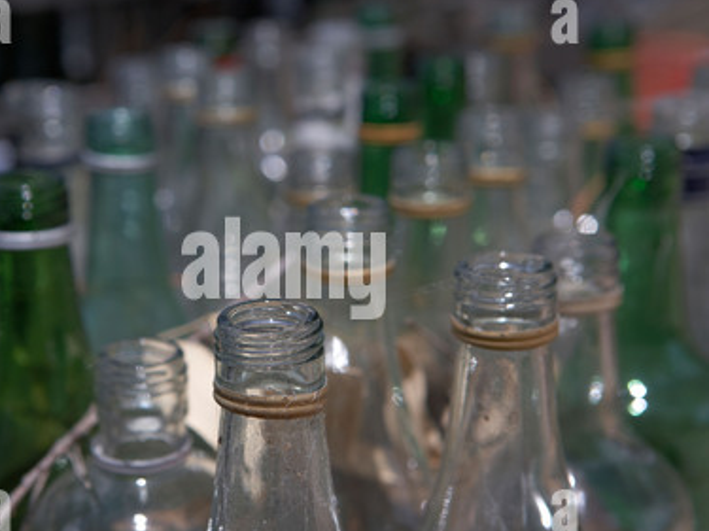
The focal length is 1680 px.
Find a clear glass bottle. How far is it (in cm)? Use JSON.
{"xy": [365, 380], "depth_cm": 54.2}
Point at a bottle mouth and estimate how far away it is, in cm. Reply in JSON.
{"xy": [505, 291], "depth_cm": 45.7}
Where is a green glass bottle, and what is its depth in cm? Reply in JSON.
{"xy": [25, 337], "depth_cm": 57.4}
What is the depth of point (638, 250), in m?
0.608
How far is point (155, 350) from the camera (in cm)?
50.4
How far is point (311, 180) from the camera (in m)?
0.617
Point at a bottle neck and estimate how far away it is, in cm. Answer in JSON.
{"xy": [588, 369], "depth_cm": 54.8}
